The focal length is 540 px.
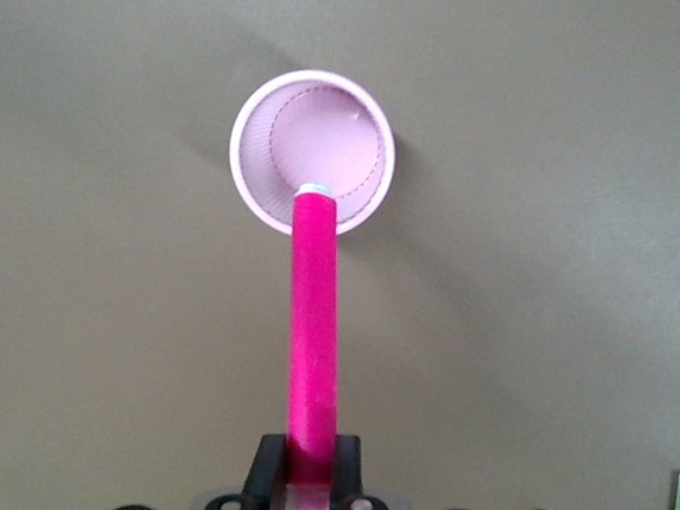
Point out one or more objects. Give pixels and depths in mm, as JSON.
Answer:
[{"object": "marker", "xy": [315, 321], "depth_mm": 161}]

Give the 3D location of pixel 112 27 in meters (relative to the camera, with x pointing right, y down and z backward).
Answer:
(-0.156, -0.156, -0.377)

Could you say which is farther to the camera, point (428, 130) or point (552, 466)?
point (552, 466)

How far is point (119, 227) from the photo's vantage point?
16.36 inches

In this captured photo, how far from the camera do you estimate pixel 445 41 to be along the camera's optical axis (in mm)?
369

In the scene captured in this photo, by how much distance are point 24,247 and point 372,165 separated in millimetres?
280

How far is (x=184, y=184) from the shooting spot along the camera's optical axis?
1.327ft

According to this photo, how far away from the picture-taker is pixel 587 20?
36.1 cm

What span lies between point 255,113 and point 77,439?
0.345m

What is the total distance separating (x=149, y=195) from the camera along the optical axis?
408 millimetres

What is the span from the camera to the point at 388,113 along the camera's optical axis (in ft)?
1.256

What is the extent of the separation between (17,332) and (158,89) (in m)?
0.235

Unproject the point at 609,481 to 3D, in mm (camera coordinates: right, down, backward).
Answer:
(233, 196, -453)

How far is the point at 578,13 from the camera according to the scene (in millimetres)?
360

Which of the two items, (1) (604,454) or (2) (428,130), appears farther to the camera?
(1) (604,454)

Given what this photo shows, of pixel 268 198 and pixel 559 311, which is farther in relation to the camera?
pixel 559 311

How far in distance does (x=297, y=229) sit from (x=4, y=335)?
385 mm

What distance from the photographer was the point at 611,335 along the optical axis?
41.8 cm
